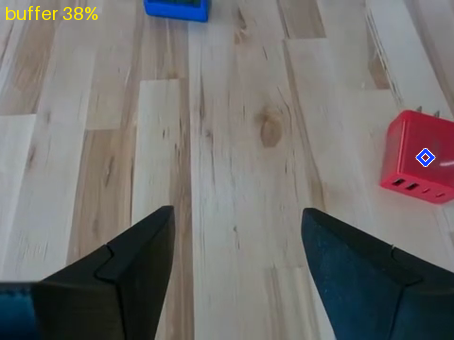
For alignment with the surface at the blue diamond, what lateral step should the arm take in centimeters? 14.0 right
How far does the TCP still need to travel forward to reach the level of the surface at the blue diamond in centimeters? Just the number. 10.7
